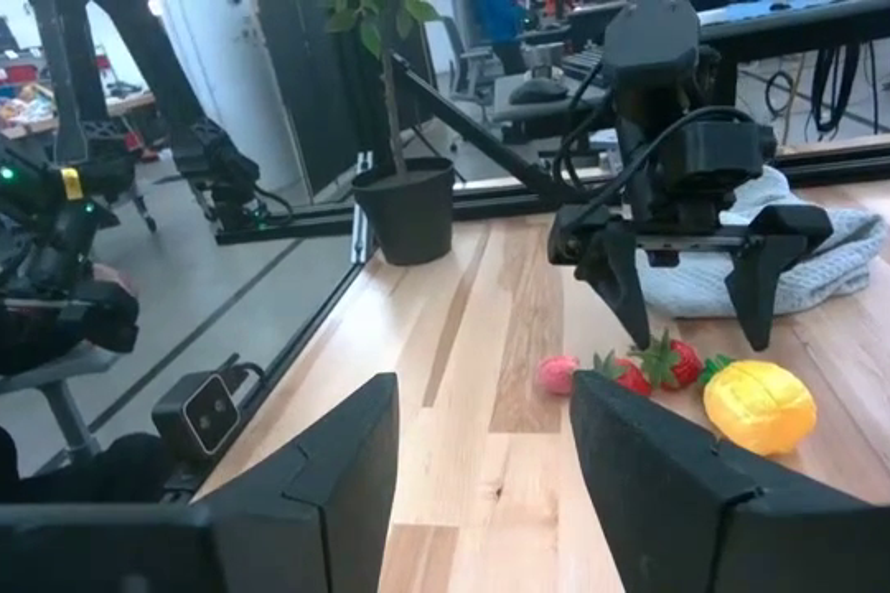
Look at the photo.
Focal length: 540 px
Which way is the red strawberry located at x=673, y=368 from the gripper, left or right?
Right.

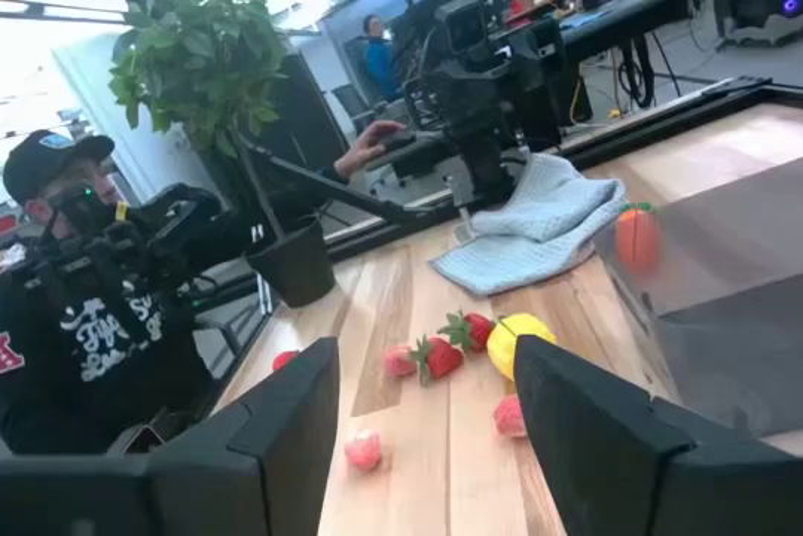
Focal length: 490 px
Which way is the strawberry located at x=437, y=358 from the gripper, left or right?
Right.

